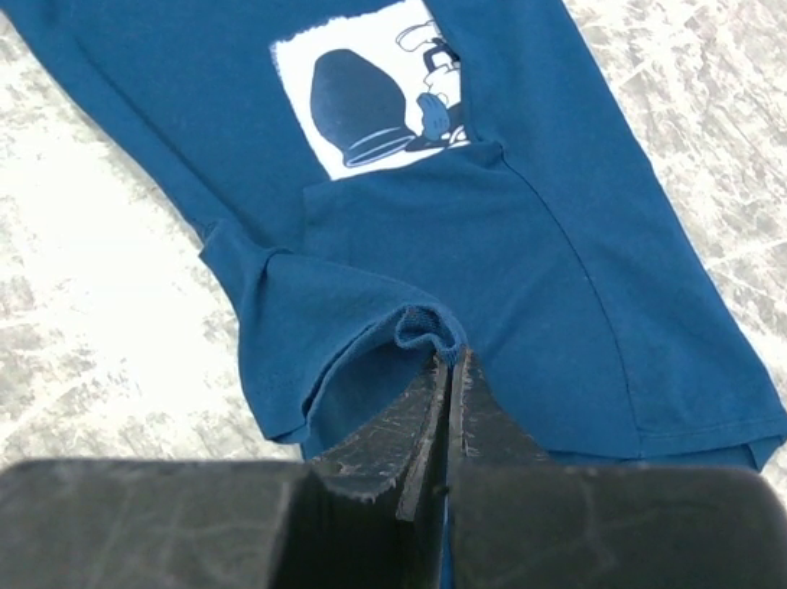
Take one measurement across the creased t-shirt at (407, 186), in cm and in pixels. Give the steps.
Real span ~ 26.9 cm
Edge pixels: (224, 287), (602, 79)
Apparent span = sqrt((602 - 224)**2 + (287 - 79)**2) = 431 px
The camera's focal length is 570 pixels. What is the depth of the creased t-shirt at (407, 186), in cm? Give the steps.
Depth = focal length * real span / apparent span = 570 * 26.9 / 431 = 35.6 cm
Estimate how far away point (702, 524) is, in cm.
3.2
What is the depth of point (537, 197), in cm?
35.4
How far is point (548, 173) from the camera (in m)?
0.355
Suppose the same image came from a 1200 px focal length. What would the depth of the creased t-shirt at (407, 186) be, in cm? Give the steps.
Depth = focal length * real span / apparent span = 1200 * 26.9 / 431 = 74.9 cm
